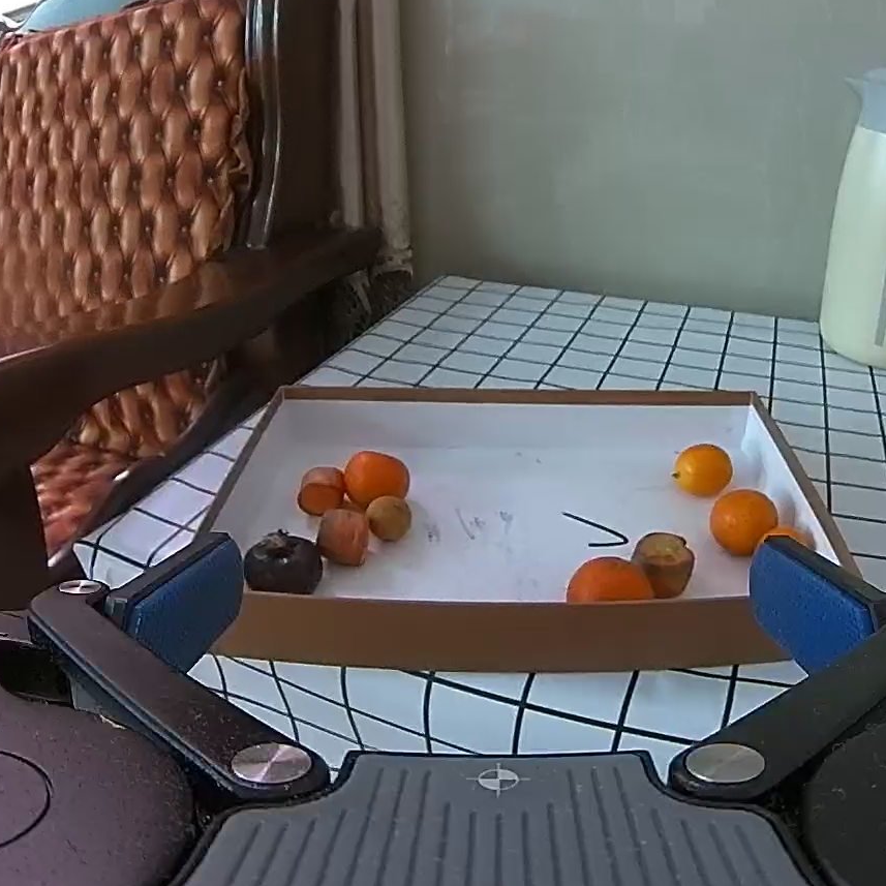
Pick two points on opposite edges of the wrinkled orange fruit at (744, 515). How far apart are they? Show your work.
True size ≈ 3.8 cm
Endpoints: (718, 542), (765, 495)
Size in pixels = √((765 - 718)² + (542 - 495)²) = 66 px
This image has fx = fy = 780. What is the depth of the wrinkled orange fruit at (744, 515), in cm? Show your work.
Distance = focal length × true size / size in pixels = 780 × 3.8 / 66 = 44.9 cm
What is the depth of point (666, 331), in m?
0.76
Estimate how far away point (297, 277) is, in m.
0.73
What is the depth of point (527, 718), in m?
0.33
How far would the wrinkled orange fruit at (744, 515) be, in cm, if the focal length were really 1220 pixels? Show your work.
Distance = focal length × true size / size in pixels = 1220 × 3.8 / 66 = 70.2 cm
